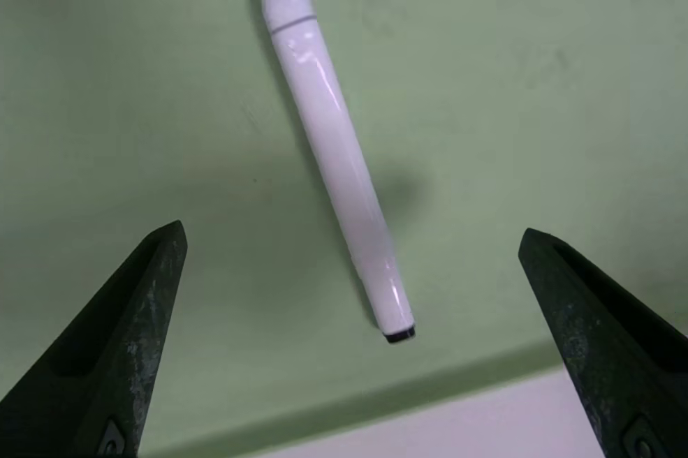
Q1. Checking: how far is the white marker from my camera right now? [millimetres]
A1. 139mm.

